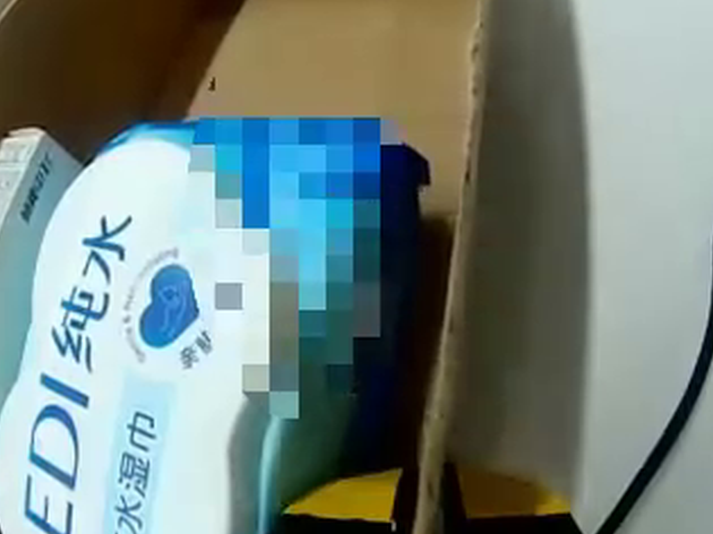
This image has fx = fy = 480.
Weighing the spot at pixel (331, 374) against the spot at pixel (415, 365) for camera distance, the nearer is the spot at pixel (331, 374).
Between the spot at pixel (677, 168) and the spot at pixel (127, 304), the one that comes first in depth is the spot at pixel (127, 304).
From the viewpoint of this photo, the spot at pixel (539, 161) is 144 mm away.
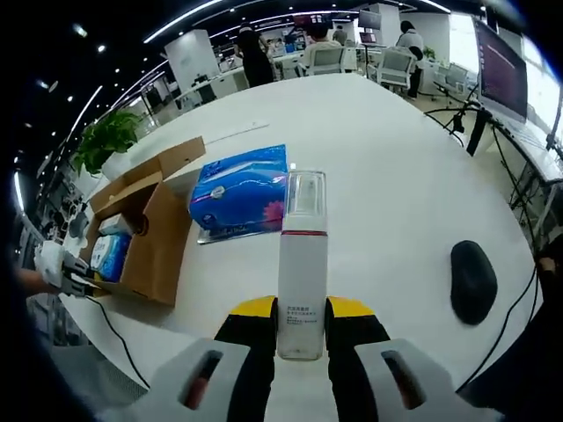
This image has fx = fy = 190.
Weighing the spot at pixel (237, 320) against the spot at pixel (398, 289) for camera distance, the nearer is the spot at pixel (237, 320).
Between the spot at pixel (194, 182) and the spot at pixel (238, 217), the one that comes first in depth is the spot at pixel (238, 217).
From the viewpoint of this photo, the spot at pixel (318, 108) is 448 mm away.
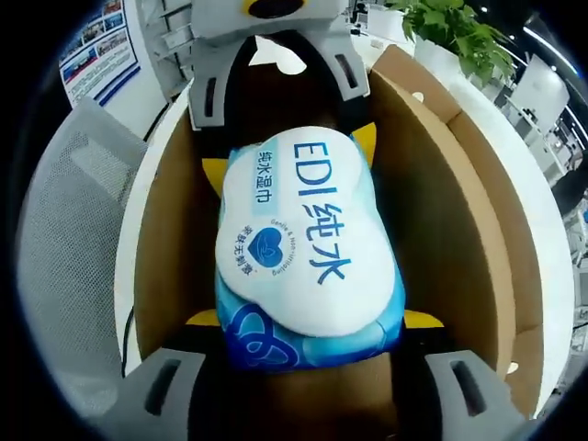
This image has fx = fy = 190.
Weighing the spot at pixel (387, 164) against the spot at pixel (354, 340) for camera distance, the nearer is the spot at pixel (354, 340).
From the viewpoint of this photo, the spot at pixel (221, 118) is 97 mm away.
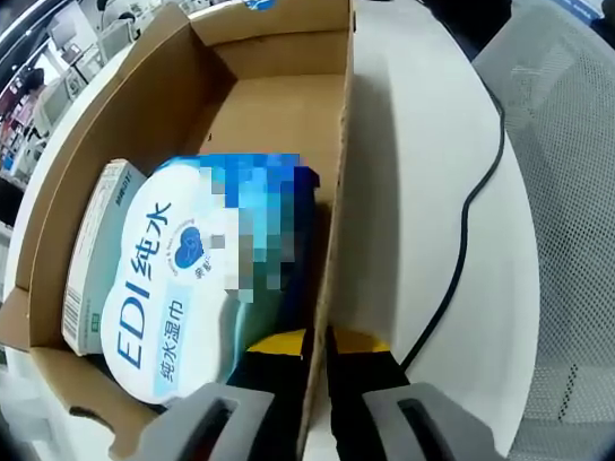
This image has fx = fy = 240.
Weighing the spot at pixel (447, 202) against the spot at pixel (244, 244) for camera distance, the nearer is the spot at pixel (244, 244).
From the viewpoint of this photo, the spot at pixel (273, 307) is 93 mm away.
